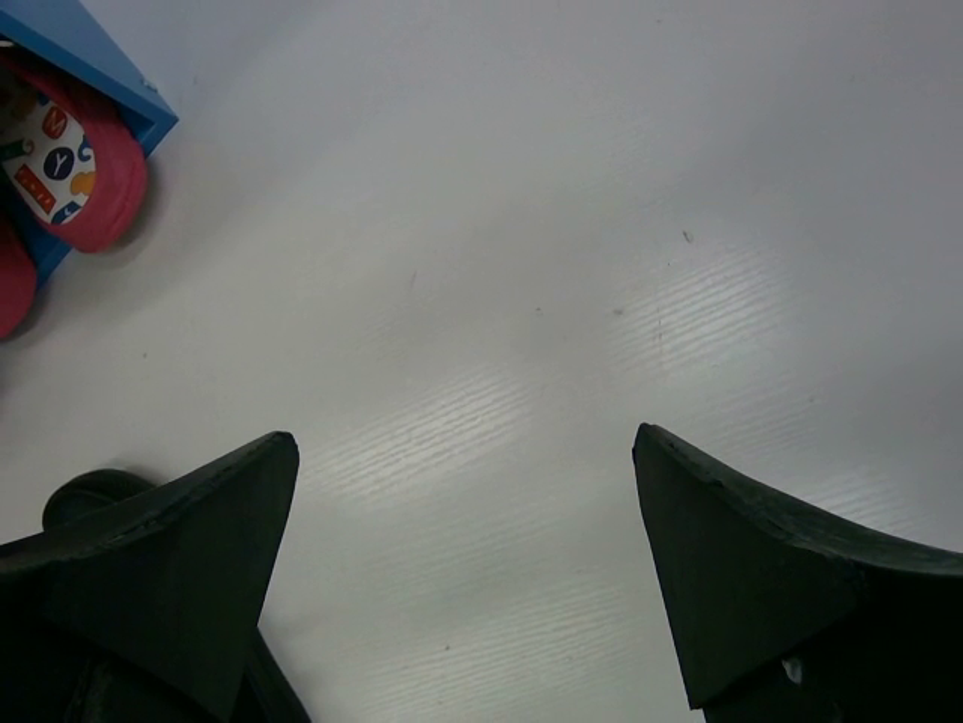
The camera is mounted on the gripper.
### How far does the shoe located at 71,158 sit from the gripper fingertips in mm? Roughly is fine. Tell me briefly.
393 mm.

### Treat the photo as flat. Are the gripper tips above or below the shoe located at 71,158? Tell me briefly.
The gripper tips appear below the shoe located at 71,158 in the photo.

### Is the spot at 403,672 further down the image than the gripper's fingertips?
Yes.

